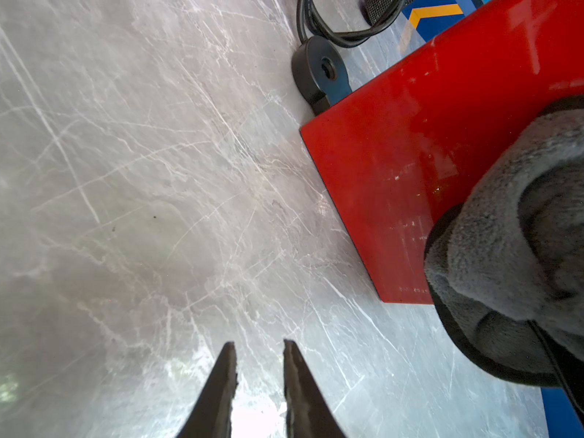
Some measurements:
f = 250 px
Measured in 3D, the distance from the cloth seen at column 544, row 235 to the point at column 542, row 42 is 3 inches.
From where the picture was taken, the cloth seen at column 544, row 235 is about 5 inches away.
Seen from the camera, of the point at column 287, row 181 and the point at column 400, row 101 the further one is the point at column 287, row 181.
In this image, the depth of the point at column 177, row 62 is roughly 6 inches.
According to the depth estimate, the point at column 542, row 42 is 5 inches from the camera.
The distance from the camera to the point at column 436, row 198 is 7 inches.
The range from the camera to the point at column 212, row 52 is 7 inches.
